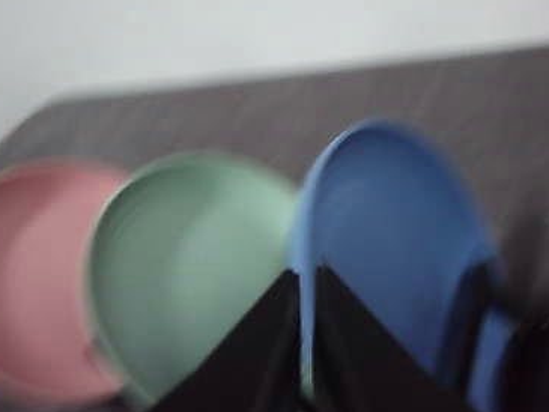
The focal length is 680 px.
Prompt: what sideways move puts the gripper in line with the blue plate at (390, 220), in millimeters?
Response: 50 mm right.

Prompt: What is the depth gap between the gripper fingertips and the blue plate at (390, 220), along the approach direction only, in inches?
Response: 9.7 in.

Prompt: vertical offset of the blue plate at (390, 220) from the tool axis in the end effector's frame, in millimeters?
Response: 122 mm down.

